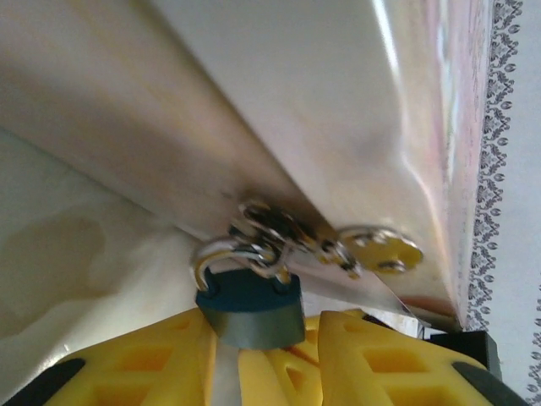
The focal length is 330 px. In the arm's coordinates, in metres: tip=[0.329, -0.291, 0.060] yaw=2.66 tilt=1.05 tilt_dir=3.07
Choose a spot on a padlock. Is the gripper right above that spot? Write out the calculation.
Padlock: at (252, 310)
Spot straight below the gripper: (162, 295)
Error right in the picture ≈ -0.018 m, after correcting for the viewing angle (in raw pixels, the point is right of the landing spot)
Error up in the picture ≈ 0.013 m, after correcting for the viewing angle (in raw pixels, the point is below the landing spot)
Picture right, in the arm's axes = (cos(yaw), sin(yaw)) = (cos(2.66), sin(2.66)) = (-0.886, 0.463)
Picture up, in the arm's axes = (-sin(yaw), cos(yaw)) = (-0.463, -0.886)
Move = error right × picture right + error up × picture up = -0.018 × (-0.886, 0.463) + 0.013 × (-0.463, -0.886) = (0.010, -0.020) m
Target = tip + move = (0.329, -0.291) + (0.010, -0.020) = (0.339, -0.311) m
Distance to move = √(0.010² + (-0.020)²) = 0.022 m
Lined up (within 0.02 m)? 0.022 ≥ 0.02, so no
